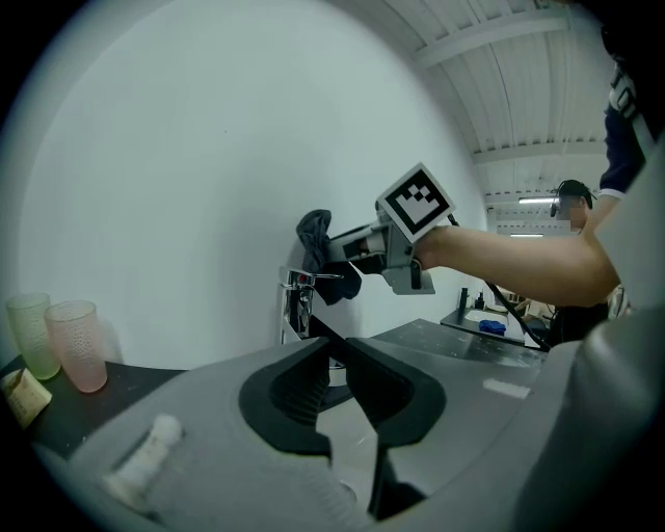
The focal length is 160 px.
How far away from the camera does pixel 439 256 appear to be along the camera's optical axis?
0.185m

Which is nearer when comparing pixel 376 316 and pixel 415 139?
pixel 376 316

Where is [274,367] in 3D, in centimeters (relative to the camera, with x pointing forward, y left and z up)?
(6.5, 2.9, -5.0)

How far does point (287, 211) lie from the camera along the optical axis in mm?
257

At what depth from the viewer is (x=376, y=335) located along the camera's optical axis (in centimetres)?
40.6

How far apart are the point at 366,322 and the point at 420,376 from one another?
34.9cm

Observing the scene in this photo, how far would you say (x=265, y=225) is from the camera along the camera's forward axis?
237 mm

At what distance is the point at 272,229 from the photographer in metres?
0.244

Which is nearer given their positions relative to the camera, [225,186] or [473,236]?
[473,236]

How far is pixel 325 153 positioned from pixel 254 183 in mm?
170

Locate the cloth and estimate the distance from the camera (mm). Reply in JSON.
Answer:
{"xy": [315, 234], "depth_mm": 247}

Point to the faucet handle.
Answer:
(312, 277)

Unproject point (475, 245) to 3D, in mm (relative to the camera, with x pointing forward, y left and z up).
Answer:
(155, -174, 21)

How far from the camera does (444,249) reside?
17.8 centimetres

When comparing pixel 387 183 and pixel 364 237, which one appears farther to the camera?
pixel 387 183

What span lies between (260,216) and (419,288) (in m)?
0.264

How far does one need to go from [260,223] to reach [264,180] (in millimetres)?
75

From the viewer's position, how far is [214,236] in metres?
0.192

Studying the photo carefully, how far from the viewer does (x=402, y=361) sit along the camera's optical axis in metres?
0.067
